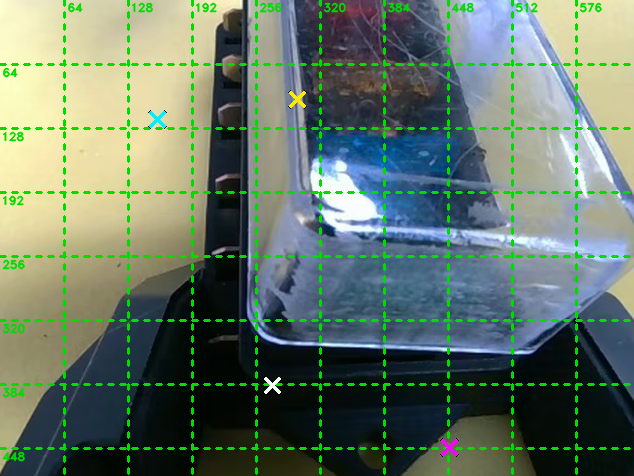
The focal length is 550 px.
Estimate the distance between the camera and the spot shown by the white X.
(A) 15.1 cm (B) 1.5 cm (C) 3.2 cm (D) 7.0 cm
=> (D)
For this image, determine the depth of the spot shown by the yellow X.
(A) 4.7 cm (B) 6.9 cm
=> (B)
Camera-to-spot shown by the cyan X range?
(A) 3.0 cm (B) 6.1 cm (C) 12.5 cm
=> (C)
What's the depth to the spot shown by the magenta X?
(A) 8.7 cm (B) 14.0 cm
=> (A)
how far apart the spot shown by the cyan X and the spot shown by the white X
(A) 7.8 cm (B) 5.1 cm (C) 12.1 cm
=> (A)
